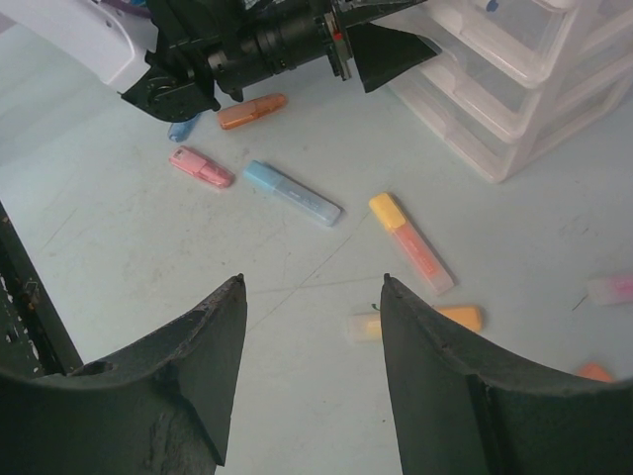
<question>Suppose the orange marker at (238, 114) is slid to the left in the camera's view while the gripper stays still. Relative to the gripper, is the orange marker at (238, 114) moving toward it or away from it?</question>
<answer>away from it</answer>
<question>If columns are counted from the image's right edge, is the pale blue marker at (259, 172)'s column number minus the orange highlighter at (388, 212)'s negative or positive?</question>
<answer>positive</answer>
<question>Which side of the yellow highlighter at (364, 324) needs a block so the pale blue marker at (259, 172) can't slide sideways into it, right or left, from the camera's view?</question>
<answer>left</answer>
<question>With the origin at the orange highlighter at (388, 212) and x increasing to the left in the image, is the orange marker at (238, 114)'s x coordinate negative or positive?</question>
<answer>positive</answer>
